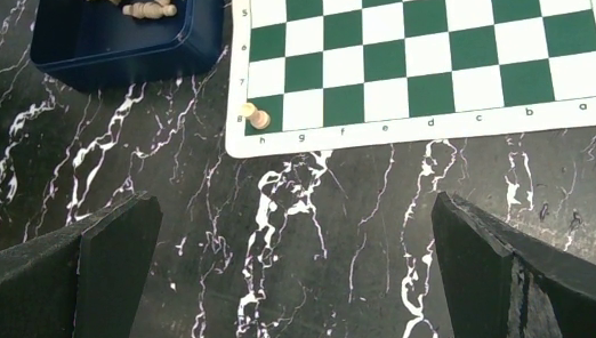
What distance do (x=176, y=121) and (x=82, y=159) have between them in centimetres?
11.2

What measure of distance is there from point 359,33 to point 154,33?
0.223 m

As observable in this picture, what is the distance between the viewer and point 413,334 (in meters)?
0.361

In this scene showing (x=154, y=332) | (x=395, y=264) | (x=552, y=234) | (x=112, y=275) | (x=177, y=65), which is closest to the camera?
(x=112, y=275)

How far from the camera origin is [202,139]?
1.536 feet

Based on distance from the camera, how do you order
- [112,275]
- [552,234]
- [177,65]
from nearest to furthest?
1. [112,275]
2. [552,234]
3. [177,65]

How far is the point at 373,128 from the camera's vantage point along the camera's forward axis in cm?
41.0

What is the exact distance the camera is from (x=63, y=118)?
538mm

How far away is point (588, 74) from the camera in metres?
0.360

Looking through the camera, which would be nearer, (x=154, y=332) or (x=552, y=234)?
(x=552, y=234)

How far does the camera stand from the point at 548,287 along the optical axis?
7.7 centimetres

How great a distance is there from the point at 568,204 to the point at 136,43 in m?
0.436

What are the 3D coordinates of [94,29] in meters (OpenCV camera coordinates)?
(-0.228, -0.157, 0.554)

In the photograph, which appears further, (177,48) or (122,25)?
(122,25)

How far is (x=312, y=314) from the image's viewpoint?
0.391m

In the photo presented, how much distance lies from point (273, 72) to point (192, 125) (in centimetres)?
9.3

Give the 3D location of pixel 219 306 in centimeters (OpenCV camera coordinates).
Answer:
(-6.5, 11.4, 42.0)

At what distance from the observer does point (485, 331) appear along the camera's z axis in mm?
105

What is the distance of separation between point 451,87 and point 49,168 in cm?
41.1

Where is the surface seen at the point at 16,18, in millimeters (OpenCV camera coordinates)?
(-346, -185, 610)

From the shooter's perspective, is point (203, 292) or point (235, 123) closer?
point (203, 292)

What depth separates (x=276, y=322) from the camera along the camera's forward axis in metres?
0.399

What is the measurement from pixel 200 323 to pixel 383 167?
20.0 centimetres
